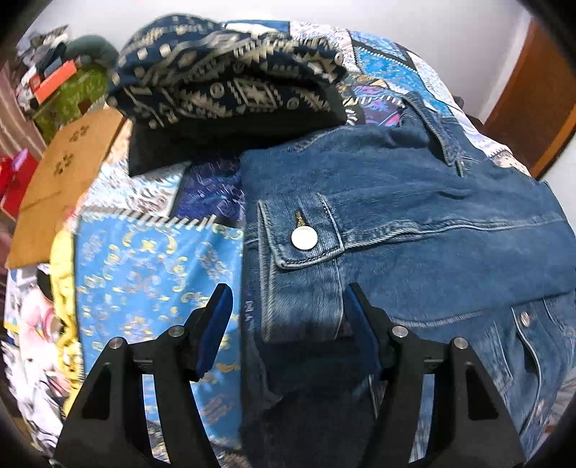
The distance between the lens and the folded dark patterned garment at (230,83) is 0.146 m.
Depth-wise, of the spot at pixel (152,191) and the spot at pixel (277,228), the nearer is the spot at pixel (277,228).
Of the patterned blue quilt at (151,273) and the spot at pixel (181,87), the more distant from the viewpoint is the patterned blue quilt at (151,273).
Measured in 3D, the distance from the spot at pixel (318,362) to the patterned blue quilt at (151,273) is 0.146 m.
From the spot at pixel (152,191) to the buttoned sleeve cuff at (304,239) it is 0.158 m.
For the buttoned sleeve cuff at (304,239) versus the blue denim jacket at (413,223), the deeper object is the blue denim jacket.
